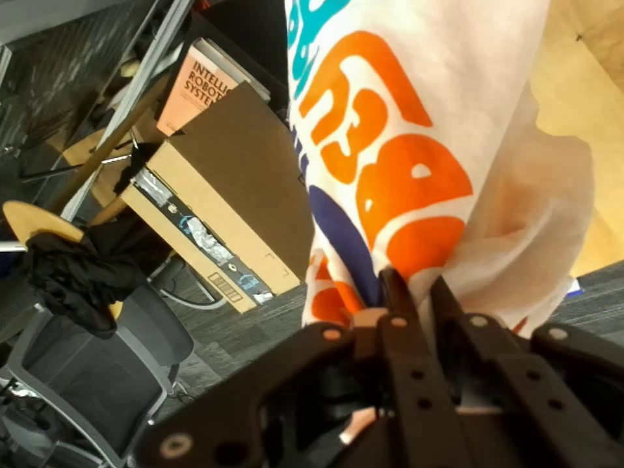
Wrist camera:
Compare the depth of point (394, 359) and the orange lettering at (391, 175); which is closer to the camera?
Point (394, 359)
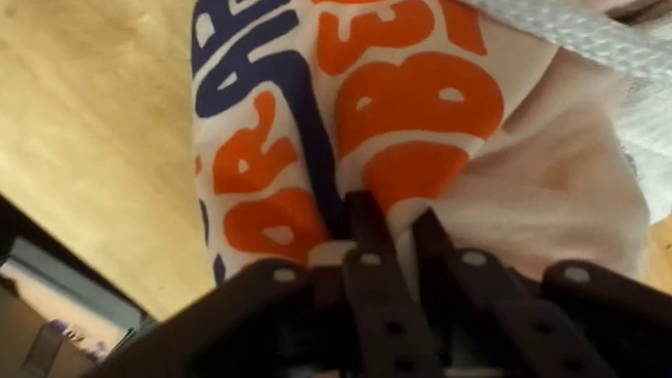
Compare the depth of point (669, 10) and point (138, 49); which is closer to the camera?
Point (669, 10)
